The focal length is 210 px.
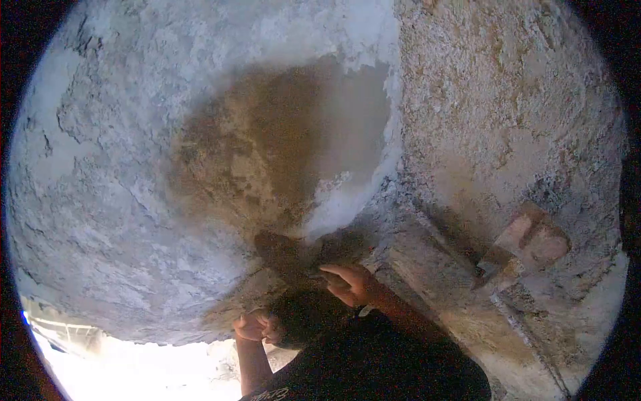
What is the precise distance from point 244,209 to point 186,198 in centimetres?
9.1

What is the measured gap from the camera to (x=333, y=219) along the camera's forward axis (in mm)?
505

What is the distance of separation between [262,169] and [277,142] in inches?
1.65

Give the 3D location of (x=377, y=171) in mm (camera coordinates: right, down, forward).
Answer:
(137, -78, 476)

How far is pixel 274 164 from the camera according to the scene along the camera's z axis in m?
0.271

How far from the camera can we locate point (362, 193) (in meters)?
0.523

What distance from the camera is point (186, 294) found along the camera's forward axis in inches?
11.40

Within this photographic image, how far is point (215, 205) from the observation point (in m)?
0.243

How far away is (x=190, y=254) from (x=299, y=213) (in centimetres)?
20.9

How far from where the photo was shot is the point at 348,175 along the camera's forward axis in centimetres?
40.1

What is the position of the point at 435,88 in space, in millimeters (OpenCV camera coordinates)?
(189, -190, 259)

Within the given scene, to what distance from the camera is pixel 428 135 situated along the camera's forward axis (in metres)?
0.348

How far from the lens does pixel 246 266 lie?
14.61 inches

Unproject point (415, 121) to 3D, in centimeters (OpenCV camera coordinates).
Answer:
(18.6, -16.2, 34.9)

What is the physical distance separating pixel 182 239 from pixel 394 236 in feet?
2.949

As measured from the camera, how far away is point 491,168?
259 millimetres
